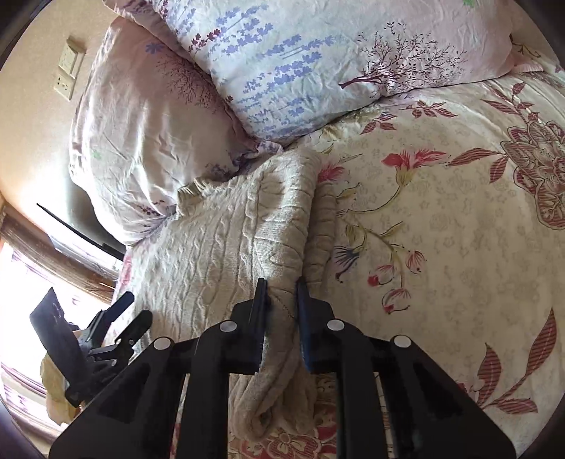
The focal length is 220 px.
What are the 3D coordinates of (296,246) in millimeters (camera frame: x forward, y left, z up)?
(129, -9, -10)

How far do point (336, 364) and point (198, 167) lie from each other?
0.273 meters

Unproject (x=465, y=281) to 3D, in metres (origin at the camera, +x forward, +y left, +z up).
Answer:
(0.089, -0.105, -0.030)

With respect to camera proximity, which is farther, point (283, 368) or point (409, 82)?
point (409, 82)

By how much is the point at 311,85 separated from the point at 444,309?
218mm

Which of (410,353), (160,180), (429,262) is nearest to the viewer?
(410,353)

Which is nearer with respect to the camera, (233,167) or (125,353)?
(125,353)

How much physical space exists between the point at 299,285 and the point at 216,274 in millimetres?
69

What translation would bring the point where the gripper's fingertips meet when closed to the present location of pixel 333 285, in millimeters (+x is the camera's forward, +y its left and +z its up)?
(17, -35, -3)

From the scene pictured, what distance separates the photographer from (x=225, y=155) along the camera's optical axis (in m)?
0.271

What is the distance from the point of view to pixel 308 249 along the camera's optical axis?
15.3cm

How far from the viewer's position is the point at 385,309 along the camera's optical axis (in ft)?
0.378

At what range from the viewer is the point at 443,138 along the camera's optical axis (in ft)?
0.439

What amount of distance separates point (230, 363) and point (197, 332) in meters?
0.080

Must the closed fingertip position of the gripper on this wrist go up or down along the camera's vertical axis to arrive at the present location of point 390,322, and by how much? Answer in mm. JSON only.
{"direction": "down", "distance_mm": 19}

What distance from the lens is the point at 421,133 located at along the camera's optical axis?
0.492 feet

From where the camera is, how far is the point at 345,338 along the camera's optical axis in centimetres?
6.9

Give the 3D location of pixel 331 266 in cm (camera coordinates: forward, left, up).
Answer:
(15.4, -3.6, -2.7)

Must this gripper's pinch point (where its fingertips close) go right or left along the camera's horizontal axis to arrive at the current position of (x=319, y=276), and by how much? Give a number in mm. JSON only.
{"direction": "right", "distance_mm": 25}

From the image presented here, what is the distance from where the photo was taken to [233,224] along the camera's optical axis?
0.171 meters

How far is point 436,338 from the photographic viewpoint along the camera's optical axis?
0.086m

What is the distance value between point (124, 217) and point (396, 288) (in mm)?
481

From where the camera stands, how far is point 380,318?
11.5cm

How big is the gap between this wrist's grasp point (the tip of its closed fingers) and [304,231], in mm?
38

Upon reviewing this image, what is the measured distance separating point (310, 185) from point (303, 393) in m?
0.136

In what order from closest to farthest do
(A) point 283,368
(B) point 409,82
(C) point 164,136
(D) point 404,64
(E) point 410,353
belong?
(E) point 410,353 < (A) point 283,368 < (D) point 404,64 < (B) point 409,82 < (C) point 164,136

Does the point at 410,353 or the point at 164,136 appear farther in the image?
the point at 164,136
